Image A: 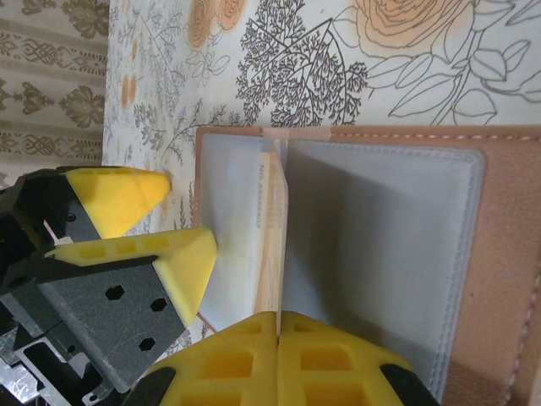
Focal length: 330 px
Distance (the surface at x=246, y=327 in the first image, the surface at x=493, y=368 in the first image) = 2in
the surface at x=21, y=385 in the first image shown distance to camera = 5in
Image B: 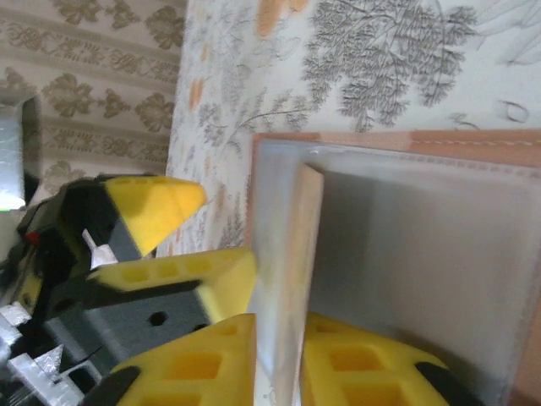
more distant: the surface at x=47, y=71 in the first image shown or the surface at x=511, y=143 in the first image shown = the surface at x=47, y=71 in the first image shown
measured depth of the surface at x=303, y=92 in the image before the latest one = 5in
